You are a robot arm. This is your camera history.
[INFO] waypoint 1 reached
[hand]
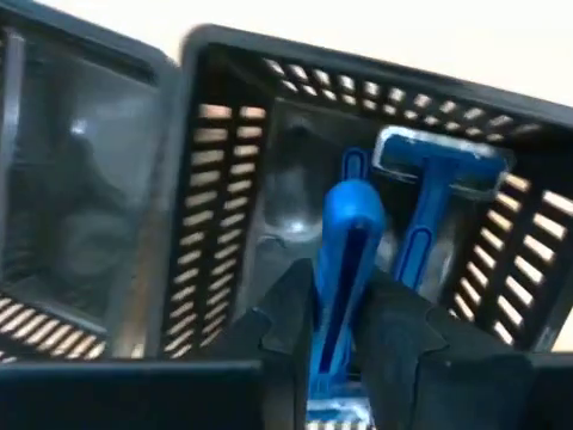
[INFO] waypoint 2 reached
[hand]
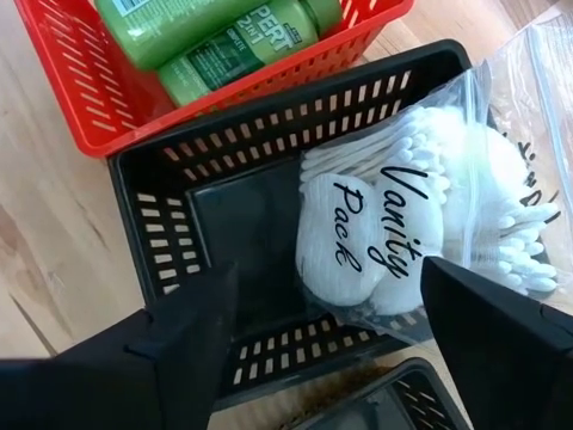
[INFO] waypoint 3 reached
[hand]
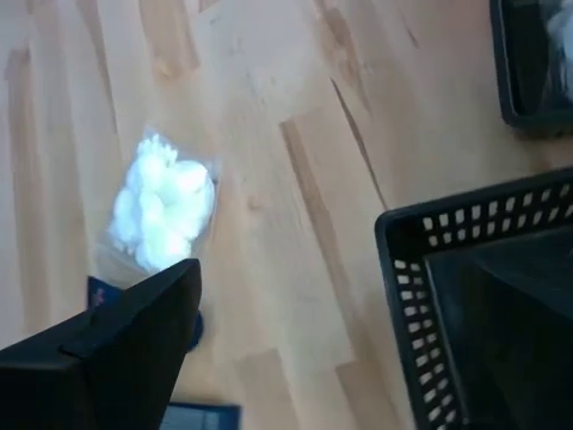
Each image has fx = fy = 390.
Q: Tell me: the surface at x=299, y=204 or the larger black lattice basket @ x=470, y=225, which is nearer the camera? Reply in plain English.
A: The larger black lattice basket @ x=470, y=225 is closer to the camera.
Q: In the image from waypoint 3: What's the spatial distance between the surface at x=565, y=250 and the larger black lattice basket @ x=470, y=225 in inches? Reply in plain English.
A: Looks like 2.0 inches.
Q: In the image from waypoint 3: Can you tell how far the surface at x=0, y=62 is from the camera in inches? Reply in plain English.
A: I'd say 16.4 inches.
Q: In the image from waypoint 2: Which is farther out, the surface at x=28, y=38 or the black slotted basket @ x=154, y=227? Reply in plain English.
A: The surface at x=28, y=38, by depth.
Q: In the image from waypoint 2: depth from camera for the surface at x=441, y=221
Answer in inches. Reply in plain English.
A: It's about 5.5 inches away.
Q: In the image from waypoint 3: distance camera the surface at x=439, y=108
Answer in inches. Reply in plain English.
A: The camera is 8.8 inches from the surface at x=439, y=108.
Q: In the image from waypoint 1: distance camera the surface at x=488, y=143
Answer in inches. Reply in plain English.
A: It's about 5.0 inches away.
